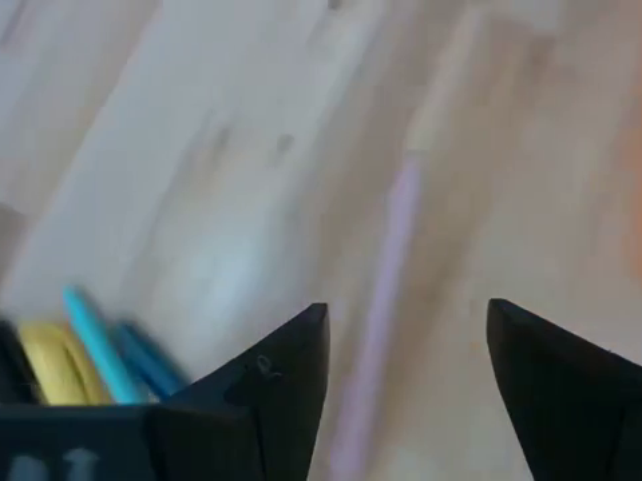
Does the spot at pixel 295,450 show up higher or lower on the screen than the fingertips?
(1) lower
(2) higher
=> 1
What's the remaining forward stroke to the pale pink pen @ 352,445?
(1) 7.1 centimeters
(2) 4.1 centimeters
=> 2
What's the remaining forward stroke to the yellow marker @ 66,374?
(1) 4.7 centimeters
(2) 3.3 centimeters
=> 1
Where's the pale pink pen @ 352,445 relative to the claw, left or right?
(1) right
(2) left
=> 2
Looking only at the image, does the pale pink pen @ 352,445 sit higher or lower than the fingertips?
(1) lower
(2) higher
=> 1
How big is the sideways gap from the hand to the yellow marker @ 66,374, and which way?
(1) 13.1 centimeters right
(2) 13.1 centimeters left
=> 2
